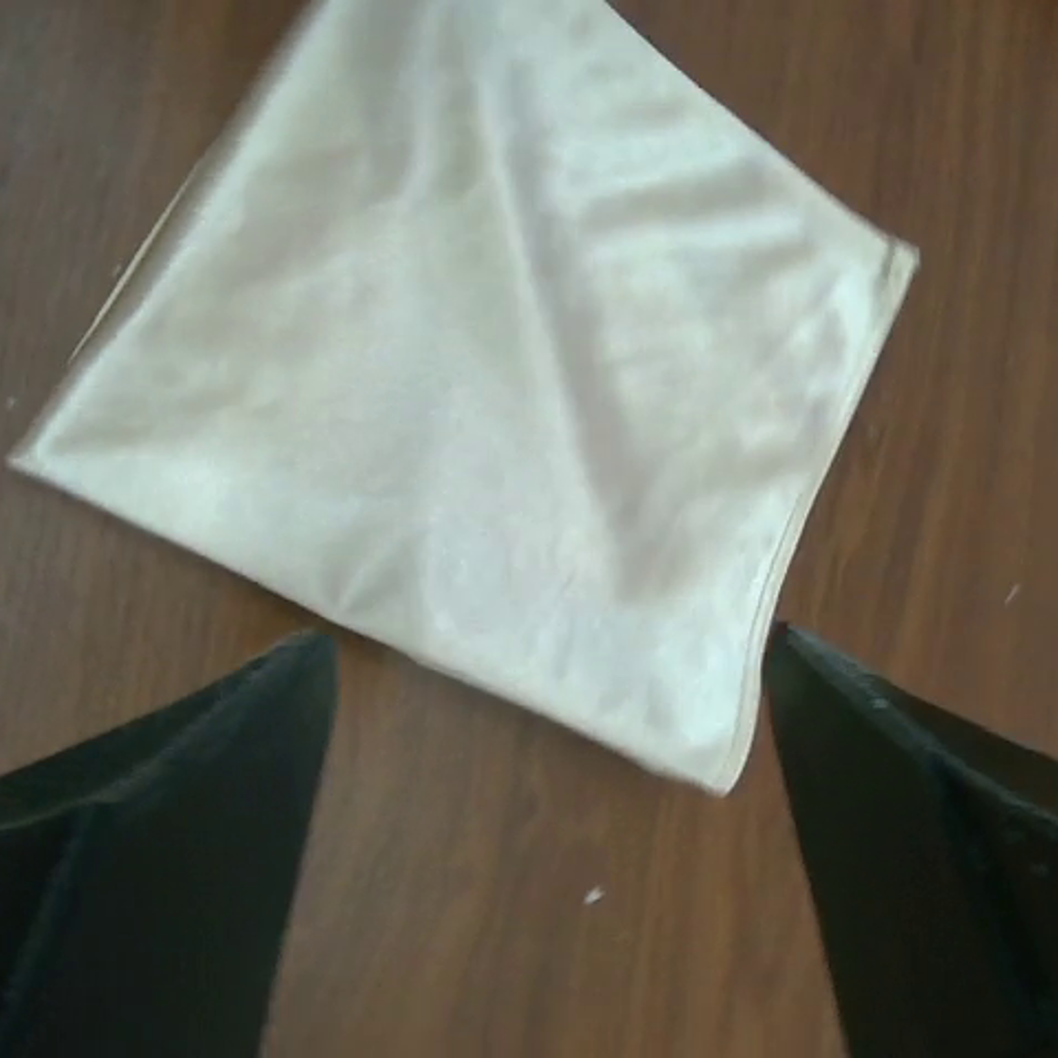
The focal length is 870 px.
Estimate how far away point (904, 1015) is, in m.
0.091
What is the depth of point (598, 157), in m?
0.317
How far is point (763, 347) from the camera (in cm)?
34.7
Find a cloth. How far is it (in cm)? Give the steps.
Pixel: (488, 351)
Edge pixels: (190, 177), (819, 480)
Size in pixels = sqrt((819 - 190)^2 + (480 - 177)^2) = 698 px
True size ≈ 25.5 cm
Depth = focal length * true size / size in pixels = 870 * 25.5 / 698 = 31.8 cm
